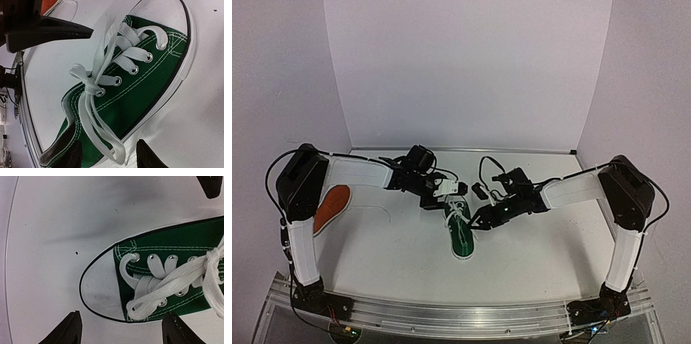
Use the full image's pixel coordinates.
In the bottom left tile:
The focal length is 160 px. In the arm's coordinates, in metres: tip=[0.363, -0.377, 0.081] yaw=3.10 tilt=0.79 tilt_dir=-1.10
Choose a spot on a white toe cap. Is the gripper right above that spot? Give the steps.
White toe cap: at (101, 288)
Spot straight below the gripper: (131, 315)
Gap right in the picture: about -0.041 m
Gap up in the picture: about 0.015 m
Picture right, in the arm's axes = (cos(yaw), sin(yaw)) = (cos(3.10), sin(3.10)) = (-0.999, 0.042)
Picture up, in the arm's axes = (-sin(yaw), cos(yaw)) = (-0.042, -0.999)
Move = gap right * picture right + gap up * picture up = -0.041 * (-0.999, 0.042) + 0.015 * (-0.042, -0.999) = (0.040, -0.017) m
Target = tip + move = (0.363, -0.377) + (0.040, -0.017) = (0.403, -0.394) m
Length of the move = sqrt(0.040^2 + (-0.017)^2) = 0.043 m
Lined up (within 0.02 m)? 0.043 >= 0.02, so no
